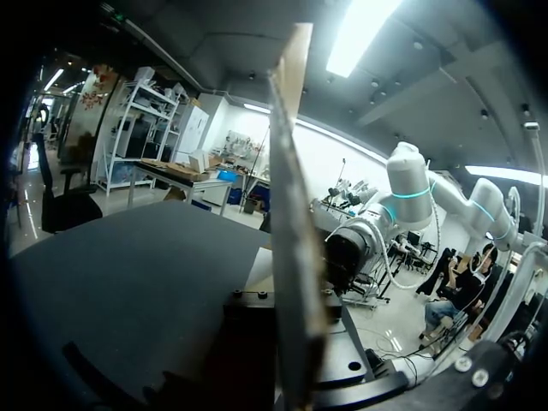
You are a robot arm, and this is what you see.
(1) What's the as-the-crow-flies distance from point (415, 113) to point (163, 168)? In feet, please. A rough figure will do.
Solution: 14 ft.
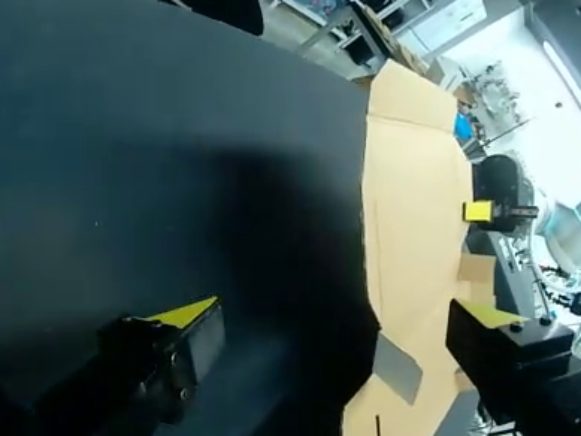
(2) What's the as-the-crow-flies distance from point (499, 238) to point (308, 378)? In feet, please. A rough figure will do.
Solution: 5 ft.
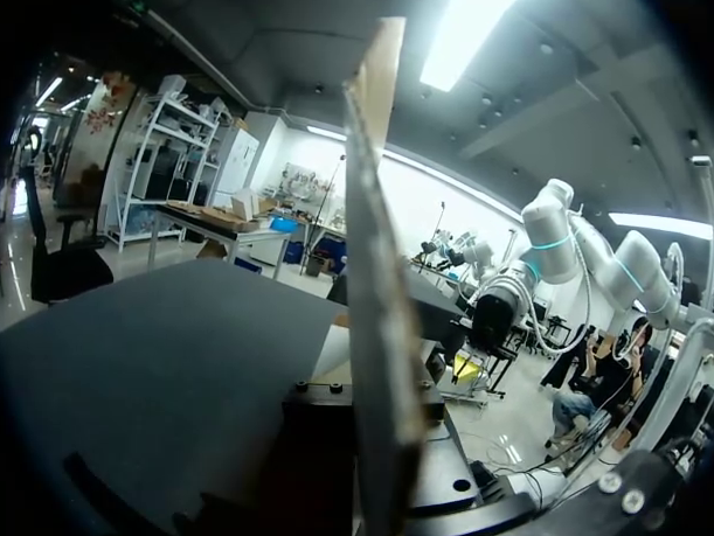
(3) What's the as-the-crow-flies distance from point (182, 303) to point (282, 168)? In feet, please. A rough figure will do.
Solution: 16 ft.
